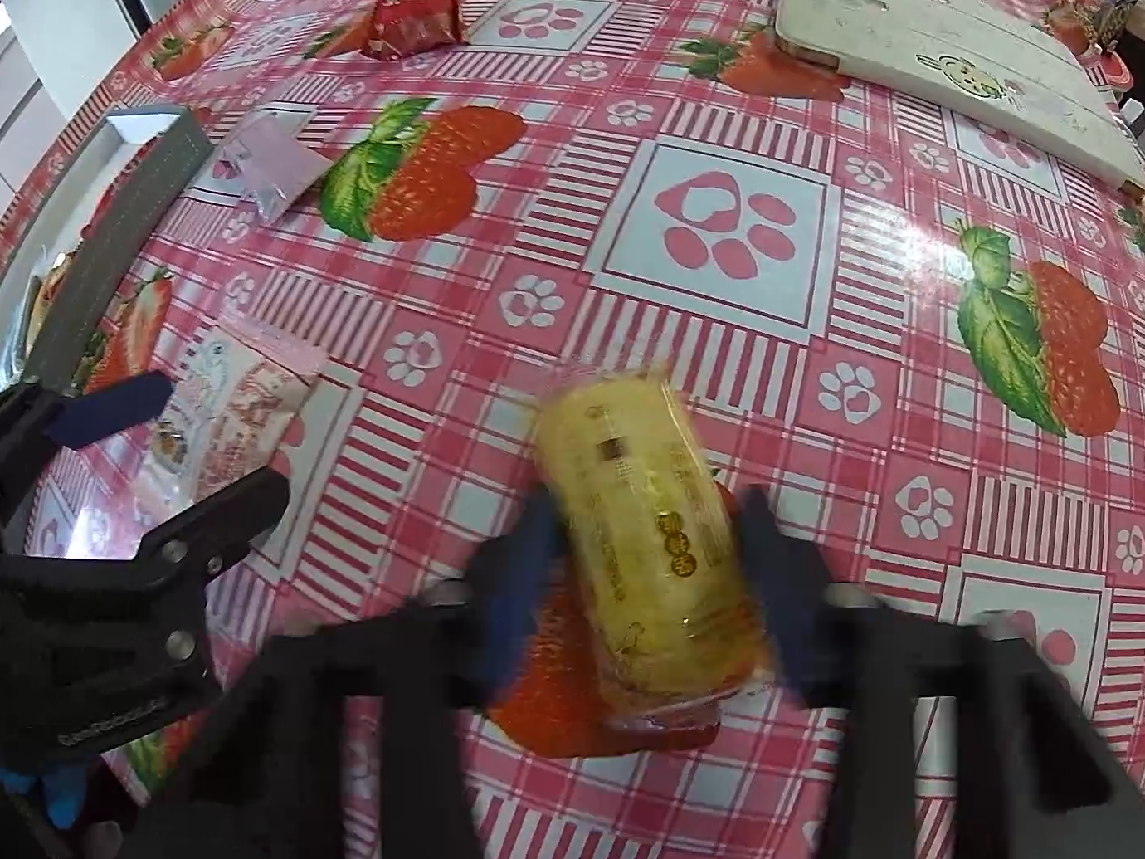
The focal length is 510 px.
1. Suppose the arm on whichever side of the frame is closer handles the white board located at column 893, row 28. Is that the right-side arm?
Yes
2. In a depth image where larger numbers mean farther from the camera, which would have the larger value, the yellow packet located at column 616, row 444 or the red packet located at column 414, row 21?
The red packet
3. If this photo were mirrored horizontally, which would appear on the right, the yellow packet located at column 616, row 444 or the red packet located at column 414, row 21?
The red packet
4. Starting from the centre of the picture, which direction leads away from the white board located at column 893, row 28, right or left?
Left
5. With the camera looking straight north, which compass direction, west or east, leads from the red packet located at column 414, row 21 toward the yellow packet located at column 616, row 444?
East
